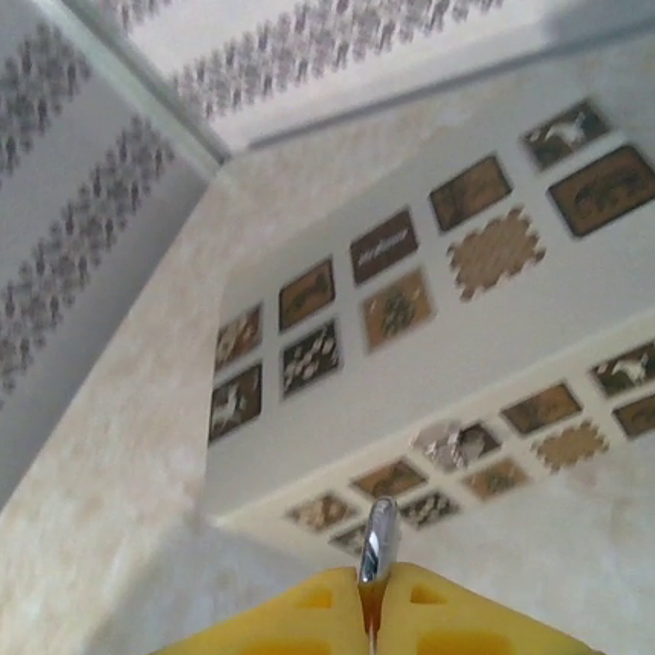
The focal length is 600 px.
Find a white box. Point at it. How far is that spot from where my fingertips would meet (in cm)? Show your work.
Where the fingertips would meet: at (364, 599), depth ≈ 9.3 cm
White box: at (483, 329), depth ≈ 24.1 cm
Forward = object depth - fingertip depth = 24.1 - 9.3 = 14.8 cm
Right of the fingertips ≈ 4.9 cm
Down from the fingertips ≈ -5.3 cm
Total distance = √(forward² + right² + down²) = √(14.8² + 4.9² + (-5.3)²) = 16.5 cm
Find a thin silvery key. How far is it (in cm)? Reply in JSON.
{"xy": [377, 544], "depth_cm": 8.9}
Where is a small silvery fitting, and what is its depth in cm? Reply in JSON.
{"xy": [460, 443], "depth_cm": 25.1}
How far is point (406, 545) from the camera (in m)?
0.309
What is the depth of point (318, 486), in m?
0.262
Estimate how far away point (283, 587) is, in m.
0.344
